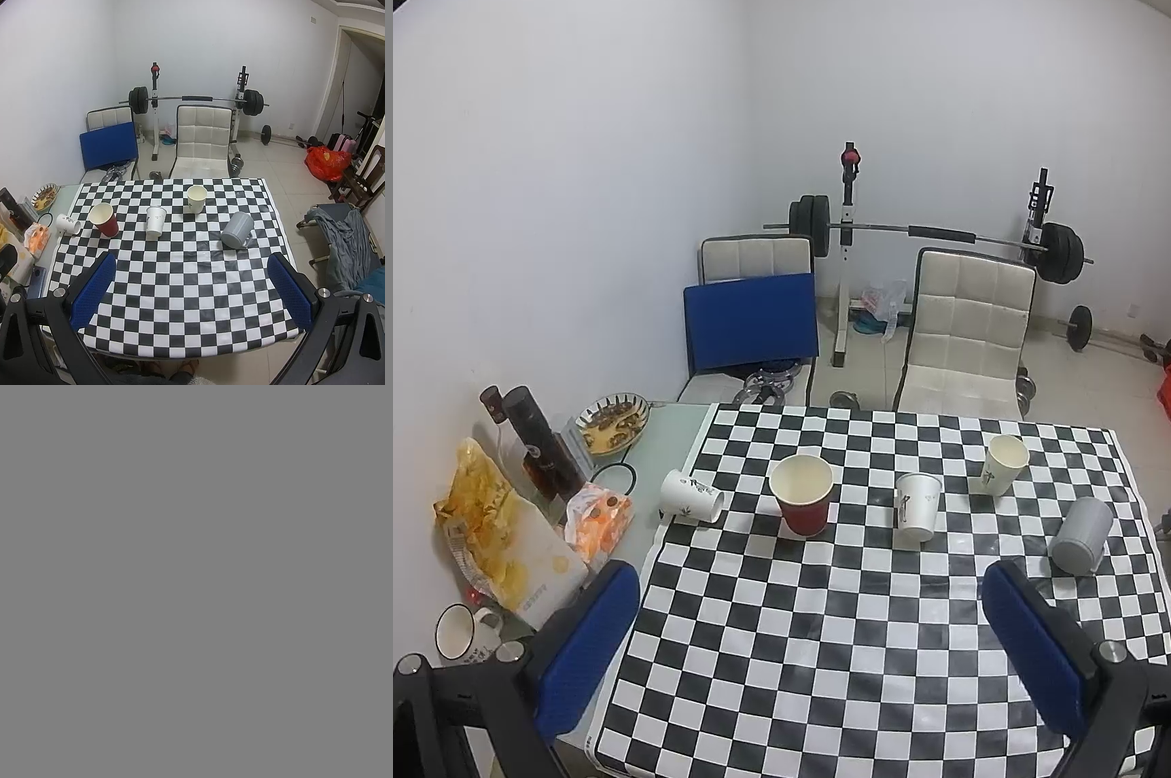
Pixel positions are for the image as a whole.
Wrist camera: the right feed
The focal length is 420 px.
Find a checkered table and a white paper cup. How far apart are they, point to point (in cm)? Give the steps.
Checkered table: pixel (873, 660), depth ≈ 50.0 cm
White paper cup: pixel (691, 497), depth ≈ 62.9 cm
Gap in the image plane ≈ 33.8 cm
Depth gap = 62.9 - 50.0 = 12.9 cm
Straight-line distance = √(gap in the image plane² + depth gap²) = √(33.8² + 12.9²) = 36.2 cm
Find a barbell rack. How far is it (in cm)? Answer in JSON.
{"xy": [928, 231], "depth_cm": 181.3}
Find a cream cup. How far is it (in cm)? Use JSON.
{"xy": [1004, 464], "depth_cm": 61.3}
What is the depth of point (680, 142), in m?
1.047
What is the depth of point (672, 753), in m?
0.405
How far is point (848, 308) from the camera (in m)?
2.400
